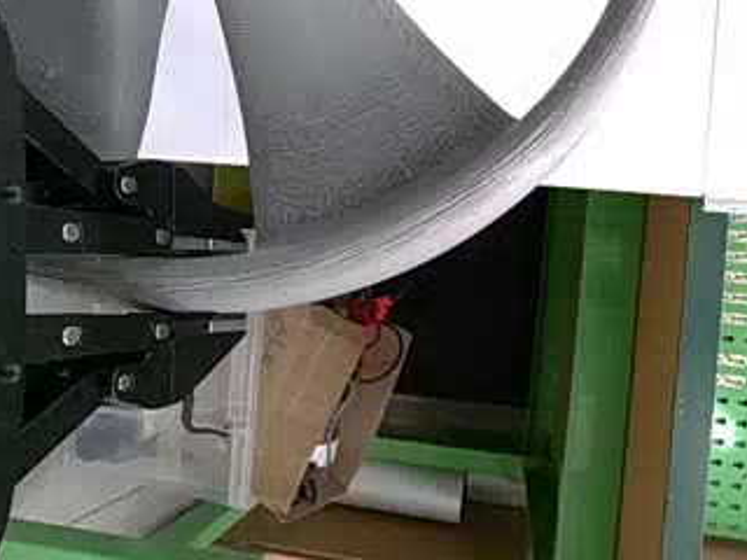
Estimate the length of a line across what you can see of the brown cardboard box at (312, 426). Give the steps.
Real span ≈ 31.0 cm
Opposite edges: (288, 519), (341, 318)
Span in the image = √((341 - 288)² + (519 - 318)²) = 208 px
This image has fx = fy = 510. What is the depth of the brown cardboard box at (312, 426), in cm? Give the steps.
Depth = focal length · real span / span in the image = 510 · 31.0 / 208 = 76.0 cm
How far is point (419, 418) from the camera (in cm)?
133.7
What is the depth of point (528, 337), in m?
1.312
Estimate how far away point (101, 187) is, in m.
0.112
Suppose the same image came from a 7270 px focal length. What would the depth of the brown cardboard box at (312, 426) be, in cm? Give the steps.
Depth = focal length · real span / span in the image = 7270 · 31.0 / 208 = 1083.5 cm
